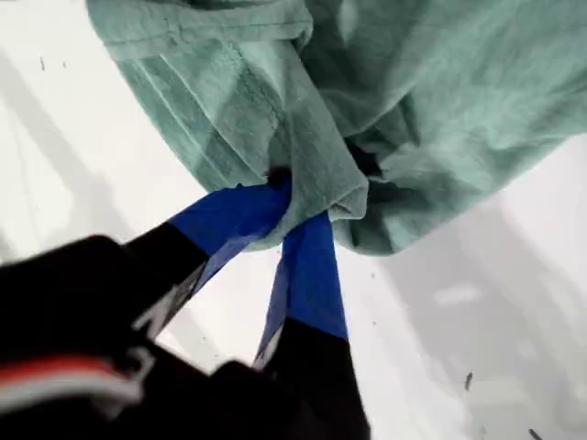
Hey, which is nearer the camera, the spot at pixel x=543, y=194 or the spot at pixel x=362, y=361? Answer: The spot at pixel x=543, y=194.
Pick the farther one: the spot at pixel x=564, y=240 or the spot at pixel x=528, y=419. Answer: The spot at pixel x=528, y=419.
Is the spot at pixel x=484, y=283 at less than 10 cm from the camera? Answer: No.
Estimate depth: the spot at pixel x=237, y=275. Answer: 27.3 cm.
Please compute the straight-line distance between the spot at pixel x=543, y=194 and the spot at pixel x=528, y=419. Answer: 11.7 cm.
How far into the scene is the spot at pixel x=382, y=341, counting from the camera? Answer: 24.2 cm.
